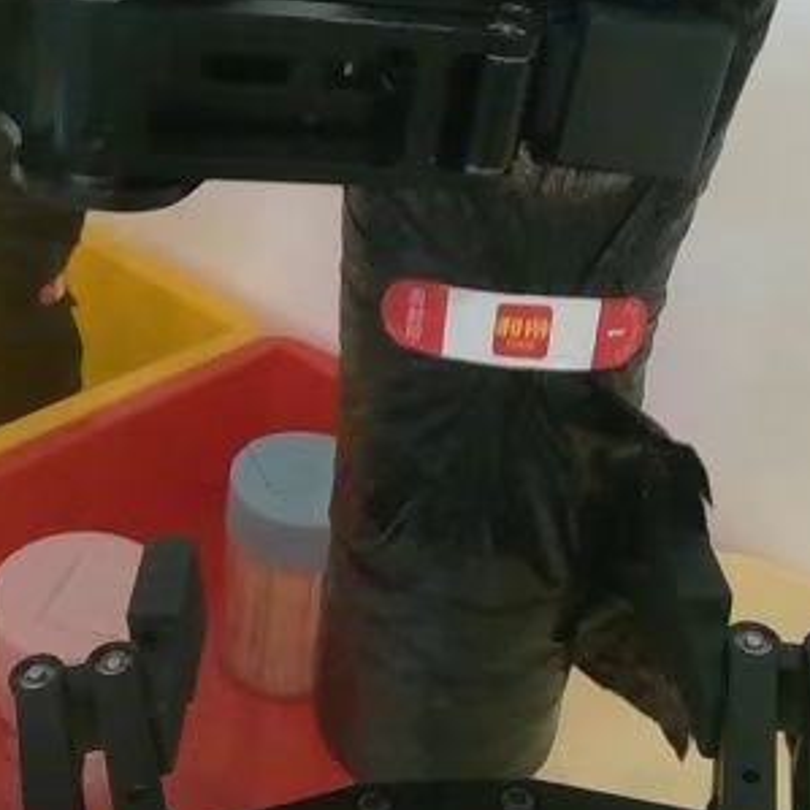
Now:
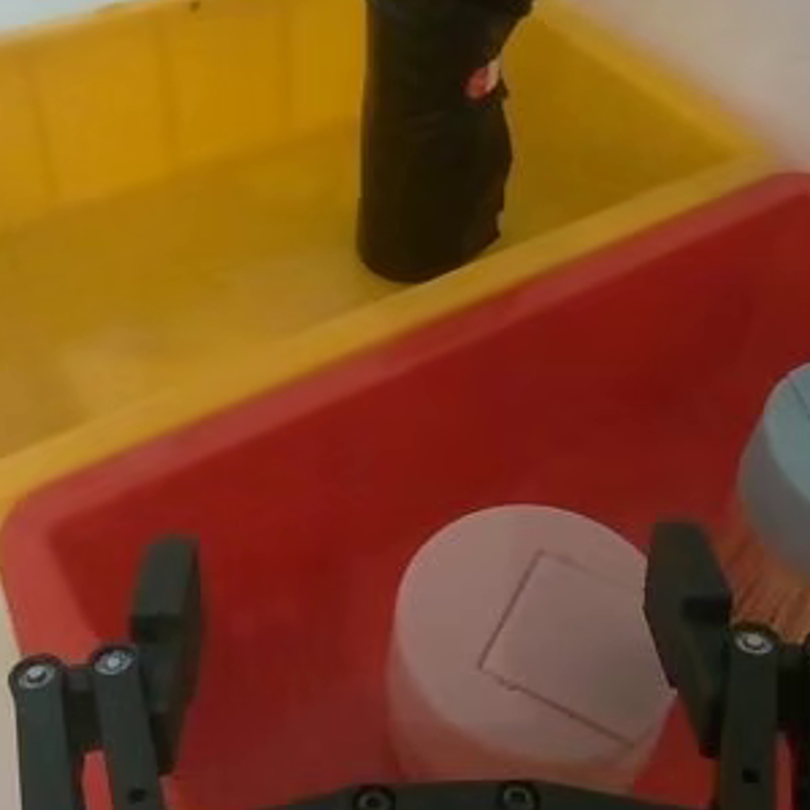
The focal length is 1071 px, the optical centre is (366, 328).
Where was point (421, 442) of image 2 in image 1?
[18, 536]
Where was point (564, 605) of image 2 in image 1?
[100, 576]
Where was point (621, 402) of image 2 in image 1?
[172, 507]
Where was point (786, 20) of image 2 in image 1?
[257, 241]
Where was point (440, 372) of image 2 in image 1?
[26, 479]
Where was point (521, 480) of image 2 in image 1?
hidden
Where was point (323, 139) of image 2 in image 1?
out of view
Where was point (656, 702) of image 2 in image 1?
hidden
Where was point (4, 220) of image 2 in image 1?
out of view
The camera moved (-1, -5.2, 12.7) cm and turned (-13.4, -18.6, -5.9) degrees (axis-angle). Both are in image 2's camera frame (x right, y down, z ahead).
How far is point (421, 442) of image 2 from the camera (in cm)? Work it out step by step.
Same point in image 1: (18, 536)
Lens distortion: small
With the camera's turn undone = (18, 536) rotated by (13.4, 18.6, 5.9) degrees = (375, 260)
Parallax in y = 260 − 442 = -182 px
Pixels from centre = 260 − 328 = -68 px
Depth = (focal length × move down − pixels from centre × move ahead) ÷ parallax = (1071 × (-5.2) − (-68) × 12.7) ÷ (-182) = (-5569.2 − (-863.6)) ÷ (-182) = -4705.6 ÷ (-182) = 25.9 cm
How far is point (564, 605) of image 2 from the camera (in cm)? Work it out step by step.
Same point in image 1: (100, 576)
Lens distortion: small
With the camera's turn undone = (100, 576) rotated by (13.4, 18.6, 5.9) degrees = (446, 307)
Parallax in y = 307 − 605 = -298 px
Pixels from centre = 307 − 328 = -21 px
Depth = (focal length × move down − pixels from centre × move ahead) ÷ parallax = (1071 × (-5.2) − (-21) × 12.7) ÷ (-298) = (-5569.2 − (-266.7)) ÷ (-298) = -5302.5 ÷ (-298) = 17.8 cm
